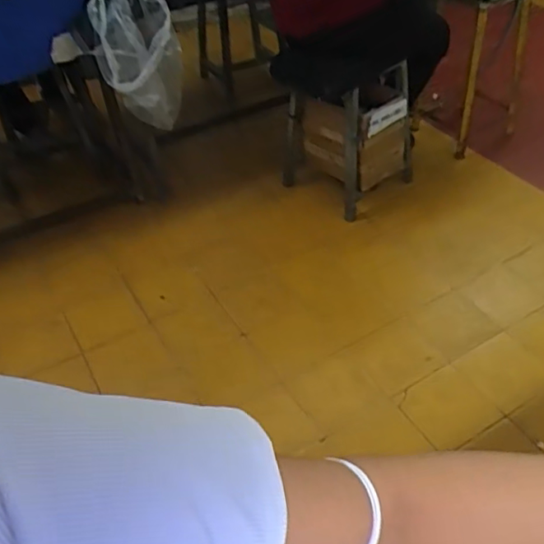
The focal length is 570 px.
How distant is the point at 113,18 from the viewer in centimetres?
148.9

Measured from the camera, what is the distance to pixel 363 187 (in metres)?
1.875

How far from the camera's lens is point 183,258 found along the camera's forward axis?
5.854ft

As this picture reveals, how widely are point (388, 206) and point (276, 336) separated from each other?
0.605 meters

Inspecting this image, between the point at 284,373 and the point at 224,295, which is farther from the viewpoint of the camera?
the point at 224,295

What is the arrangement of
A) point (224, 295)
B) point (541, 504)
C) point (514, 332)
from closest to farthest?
point (541, 504) → point (514, 332) → point (224, 295)

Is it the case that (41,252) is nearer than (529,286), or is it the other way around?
(529,286)

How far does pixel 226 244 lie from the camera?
1839 mm

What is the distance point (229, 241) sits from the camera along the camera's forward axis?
73.07 inches

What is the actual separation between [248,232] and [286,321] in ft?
1.291

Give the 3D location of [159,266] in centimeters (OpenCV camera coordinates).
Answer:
(-33.9, -1.6, 176.3)

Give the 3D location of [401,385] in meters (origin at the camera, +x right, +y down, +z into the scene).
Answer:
(0.330, 0.291, 1.434)

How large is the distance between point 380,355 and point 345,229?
1.679ft

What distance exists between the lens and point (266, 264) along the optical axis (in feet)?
5.904

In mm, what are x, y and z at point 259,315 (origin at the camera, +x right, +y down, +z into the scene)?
(-35, 128, 1664)

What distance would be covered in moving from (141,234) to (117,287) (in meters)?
0.185

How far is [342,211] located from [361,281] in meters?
0.317

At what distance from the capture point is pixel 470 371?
1443 millimetres

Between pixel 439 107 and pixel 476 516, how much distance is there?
7.611ft

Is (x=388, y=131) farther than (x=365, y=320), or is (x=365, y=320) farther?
(x=388, y=131)

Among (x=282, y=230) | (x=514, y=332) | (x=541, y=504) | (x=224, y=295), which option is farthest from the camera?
(x=282, y=230)

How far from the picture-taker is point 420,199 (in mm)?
1888

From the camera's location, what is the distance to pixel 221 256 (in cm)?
180.7
